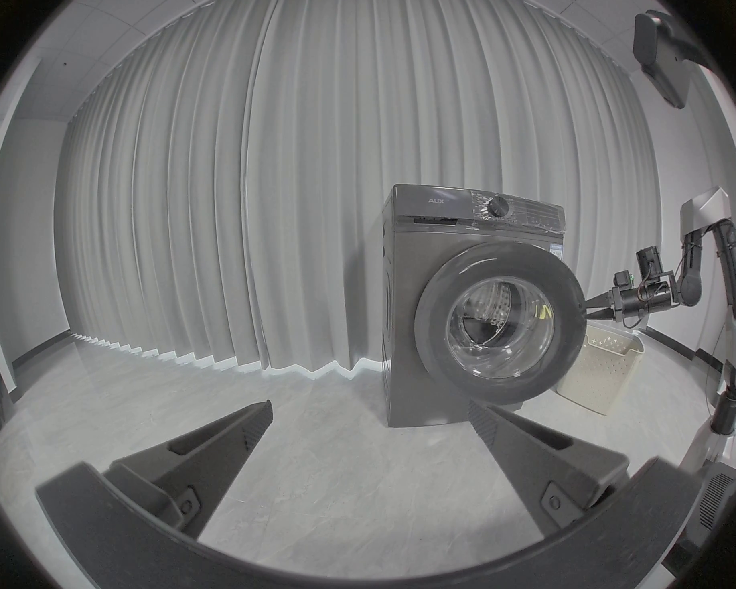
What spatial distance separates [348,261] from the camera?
37.65 inches

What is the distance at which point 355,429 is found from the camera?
72.3 cm

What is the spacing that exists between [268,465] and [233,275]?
0.882 metres

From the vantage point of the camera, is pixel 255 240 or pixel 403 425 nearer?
pixel 403 425

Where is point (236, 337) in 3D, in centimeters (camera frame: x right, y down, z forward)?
(-74.1, 24.1, 103.9)

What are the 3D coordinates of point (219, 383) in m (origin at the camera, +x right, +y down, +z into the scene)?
(-0.812, 0.486, 0.936)

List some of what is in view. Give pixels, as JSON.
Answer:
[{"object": "basket", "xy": [603, 366]}]

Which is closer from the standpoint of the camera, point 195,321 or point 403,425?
point 403,425

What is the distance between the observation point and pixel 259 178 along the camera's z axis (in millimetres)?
843

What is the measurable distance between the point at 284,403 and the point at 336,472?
0.424 metres

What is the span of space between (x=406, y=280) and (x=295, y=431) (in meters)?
0.710

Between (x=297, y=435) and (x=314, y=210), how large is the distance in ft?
3.114

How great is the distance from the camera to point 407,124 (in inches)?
32.76

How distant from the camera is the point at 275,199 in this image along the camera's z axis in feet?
2.914

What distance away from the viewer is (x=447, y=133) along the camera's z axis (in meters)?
0.849

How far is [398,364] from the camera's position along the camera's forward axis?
0.633m

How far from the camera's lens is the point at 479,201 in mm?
508

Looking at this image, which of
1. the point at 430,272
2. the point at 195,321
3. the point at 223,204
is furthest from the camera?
the point at 195,321
